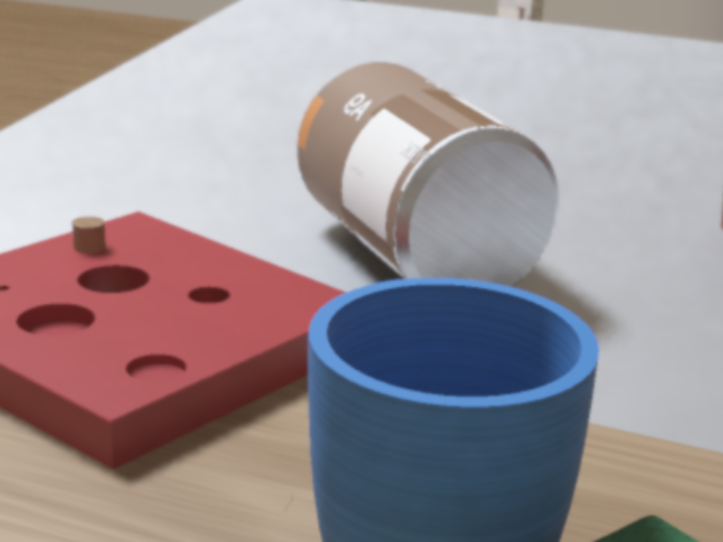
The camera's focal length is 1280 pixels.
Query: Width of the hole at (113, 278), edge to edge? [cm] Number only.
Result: 3
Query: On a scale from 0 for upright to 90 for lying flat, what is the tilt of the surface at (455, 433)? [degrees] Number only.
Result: 0
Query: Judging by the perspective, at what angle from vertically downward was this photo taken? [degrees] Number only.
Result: 67
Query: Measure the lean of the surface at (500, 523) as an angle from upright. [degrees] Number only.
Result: 4
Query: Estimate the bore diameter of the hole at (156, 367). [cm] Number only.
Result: 2
